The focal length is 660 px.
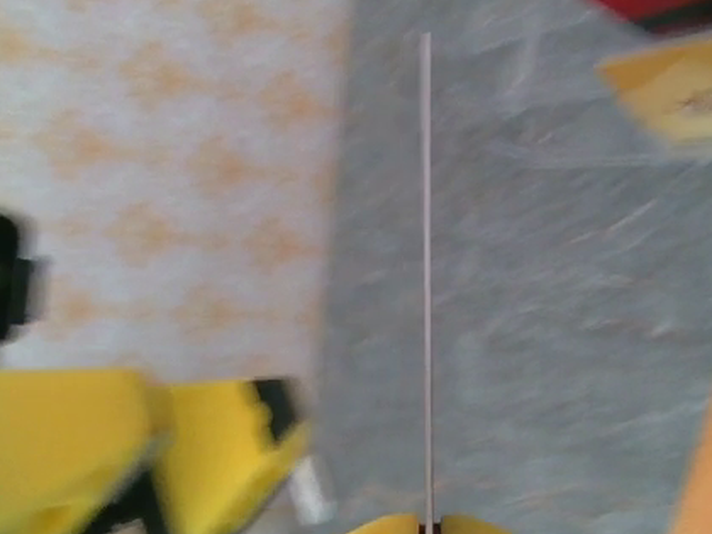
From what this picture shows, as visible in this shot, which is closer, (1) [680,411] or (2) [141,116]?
(1) [680,411]

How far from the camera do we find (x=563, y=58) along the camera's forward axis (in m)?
0.338

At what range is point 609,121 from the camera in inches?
11.91

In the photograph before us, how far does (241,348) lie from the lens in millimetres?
648

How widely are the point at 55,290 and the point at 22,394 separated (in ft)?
1.604

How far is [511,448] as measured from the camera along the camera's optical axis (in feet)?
1.160

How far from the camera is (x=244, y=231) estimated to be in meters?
0.641

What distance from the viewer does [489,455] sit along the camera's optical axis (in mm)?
372

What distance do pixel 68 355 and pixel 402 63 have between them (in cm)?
37.3

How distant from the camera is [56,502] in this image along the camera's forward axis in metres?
0.130

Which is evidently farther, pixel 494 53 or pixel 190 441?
pixel 494 53

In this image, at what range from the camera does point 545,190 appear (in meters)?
0.343

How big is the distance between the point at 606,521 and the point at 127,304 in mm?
457

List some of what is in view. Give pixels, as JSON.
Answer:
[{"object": "card", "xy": [428, 272]}]

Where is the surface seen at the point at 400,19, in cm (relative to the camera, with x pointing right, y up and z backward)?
(3.6, 19.1, -51.9)

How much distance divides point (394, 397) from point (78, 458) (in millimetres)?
367

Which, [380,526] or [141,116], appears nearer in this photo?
[380,526]

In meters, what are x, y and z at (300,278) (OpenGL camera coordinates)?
(-0.053, -0.012, -0.664)
